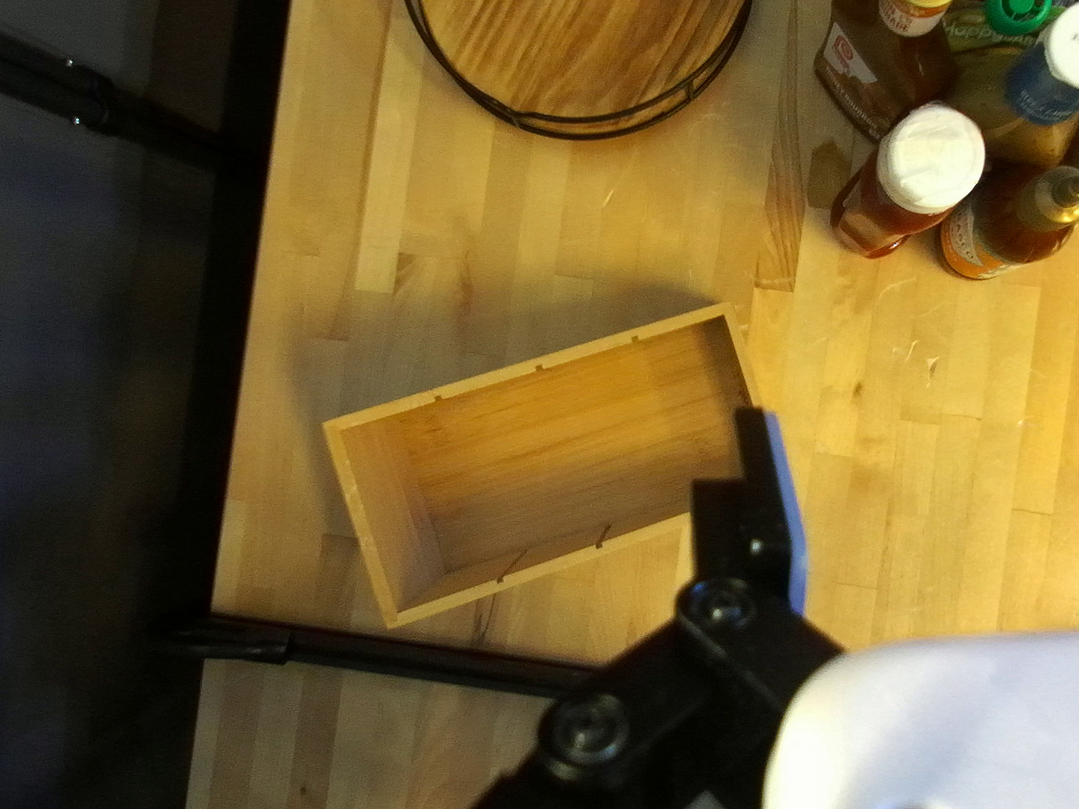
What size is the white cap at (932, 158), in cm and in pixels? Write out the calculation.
True span ≈ 5.8 cm
Opposite edges: (892, 199), (970, 121)
Span in the image = √((970 - 892)² + (199 - 121)²) = 110 px
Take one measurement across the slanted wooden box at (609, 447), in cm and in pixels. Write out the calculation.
True span ≈ 26.9 cm
Opposite edges: (354, 526), (753, 403)
Span in the image = √((753 - 354)² + (526 - 403)²) = 418 px
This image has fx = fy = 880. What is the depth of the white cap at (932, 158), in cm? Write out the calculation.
Distance = focal length · true span / span in the image = 880 · 5.8 / 110 = 46.4 cm
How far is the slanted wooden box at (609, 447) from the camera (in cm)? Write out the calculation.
Distance = focal length · true span / span in the image = 880 · 26.9 / 418 = 56.6 cm
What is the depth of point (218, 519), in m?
0.661
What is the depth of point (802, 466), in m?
0.615
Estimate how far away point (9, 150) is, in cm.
59.6
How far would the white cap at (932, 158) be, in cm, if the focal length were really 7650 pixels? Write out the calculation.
Distance = focal length · true span / span in the image = 7650 · 5.8 / 110 = 403.4 cm
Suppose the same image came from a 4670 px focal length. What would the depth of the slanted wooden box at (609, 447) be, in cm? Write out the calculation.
Distance = focal length · true span / span in the image = 4670 · 26.9 / 418 = 300.5 cm
